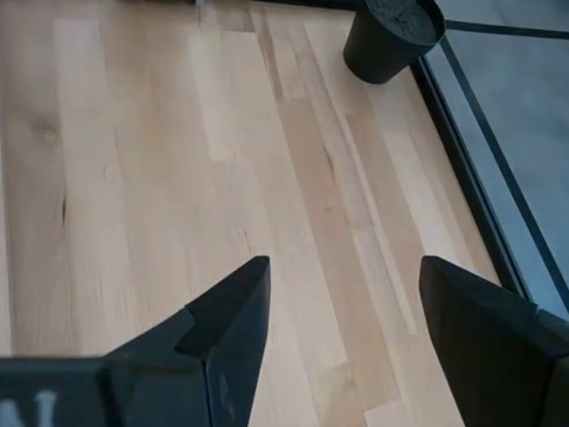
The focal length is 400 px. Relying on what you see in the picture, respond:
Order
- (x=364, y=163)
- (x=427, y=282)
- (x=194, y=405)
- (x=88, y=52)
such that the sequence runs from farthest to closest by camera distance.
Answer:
(x=364, y=163) → (x=88, y=52) → (x=427, y=282) → (x=194, y=405)

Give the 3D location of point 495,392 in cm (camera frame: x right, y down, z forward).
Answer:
(3.8, 3.2, 6.9)

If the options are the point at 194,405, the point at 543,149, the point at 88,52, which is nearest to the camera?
the point at 194,405

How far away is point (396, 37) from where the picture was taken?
48.1 cm

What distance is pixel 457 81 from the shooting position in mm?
2087

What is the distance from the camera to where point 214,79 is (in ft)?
1.598

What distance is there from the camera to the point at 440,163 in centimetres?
56.3

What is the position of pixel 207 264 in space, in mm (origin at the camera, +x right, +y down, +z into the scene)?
(-75, 50, 398)

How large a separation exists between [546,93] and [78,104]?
270.4cm

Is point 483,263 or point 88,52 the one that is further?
point 483,263

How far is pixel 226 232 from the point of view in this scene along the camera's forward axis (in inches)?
16.44

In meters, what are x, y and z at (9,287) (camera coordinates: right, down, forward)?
(-0.201, 0.054, 0.300)

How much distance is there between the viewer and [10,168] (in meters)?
0.372

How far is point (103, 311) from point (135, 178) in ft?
0.432

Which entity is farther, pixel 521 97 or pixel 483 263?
pixel 521 97

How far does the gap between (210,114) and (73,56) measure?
156mm

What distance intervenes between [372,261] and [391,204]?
3.39 inches

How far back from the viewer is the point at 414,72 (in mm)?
620

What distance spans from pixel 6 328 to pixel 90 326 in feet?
0.220

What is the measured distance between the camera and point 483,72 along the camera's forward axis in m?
2.201

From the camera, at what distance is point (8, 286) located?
0.297 metres

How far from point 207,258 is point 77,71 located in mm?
245

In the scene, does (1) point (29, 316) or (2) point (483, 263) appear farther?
(2) point (483, 263)
